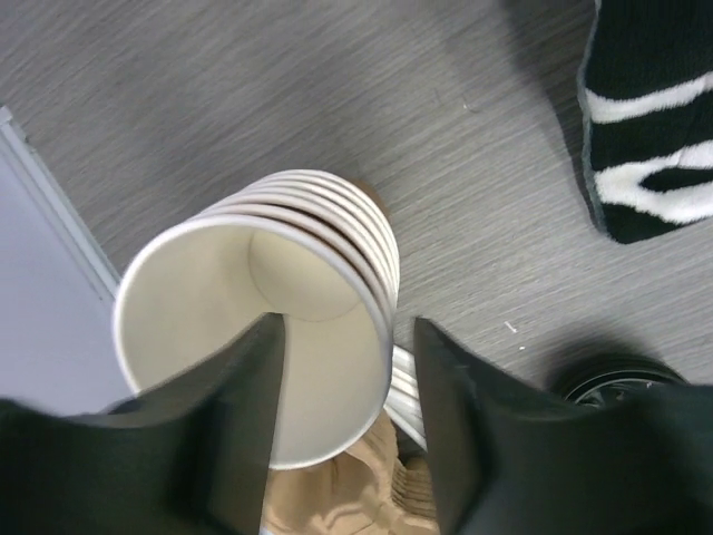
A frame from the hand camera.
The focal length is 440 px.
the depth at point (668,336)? 0.282 m
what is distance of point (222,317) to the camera 0.193 m
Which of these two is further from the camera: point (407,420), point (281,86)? Point (407,420)
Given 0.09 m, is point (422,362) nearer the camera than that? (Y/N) N
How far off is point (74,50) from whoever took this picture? 0.286 m
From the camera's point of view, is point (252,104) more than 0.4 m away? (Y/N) N
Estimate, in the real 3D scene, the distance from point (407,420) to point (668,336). 0.185 m
